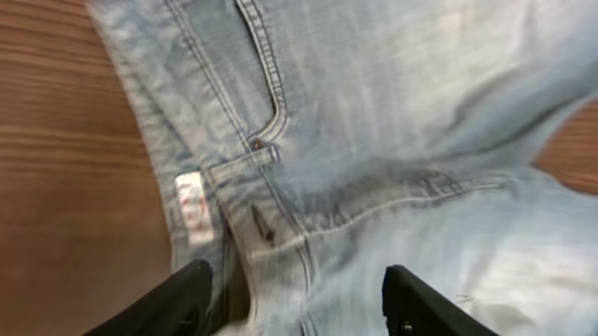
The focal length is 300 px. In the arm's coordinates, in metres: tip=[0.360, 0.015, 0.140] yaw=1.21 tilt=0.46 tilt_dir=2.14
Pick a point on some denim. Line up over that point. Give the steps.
Denim: pixel (360, 116)
Going straight down, the gripper lands at: (245, 194)
Gap right in the picture: about 0.099 m
Gap up in the picture: about 0.063 m
Picture right, in the arm's axes = (cos(yaw), sin(yaw)) = (cos(1.21), sin(1.21)) = (0.353, 0.936)
Picture up, in the arm's axes = (-sin(yaw), cos(yaw)) = (-0.936, 0.353)
Move = gap right * picture right + gap up * picture up = 0.099 * (0.353, 0.936) + 0.063 * (-0.936, 0.353) = (-0.024, 0.115) m
New position = tip + move = (0.360, 0.015) + (-0.024, 0.115) = (0.336, 0.130) m
Length of the move = sqrt((-0.024)^2 + 0.115^2) = 0.117 m
Lined up before moving (within 0.02 m)? 0.117 >= 0.02, so no
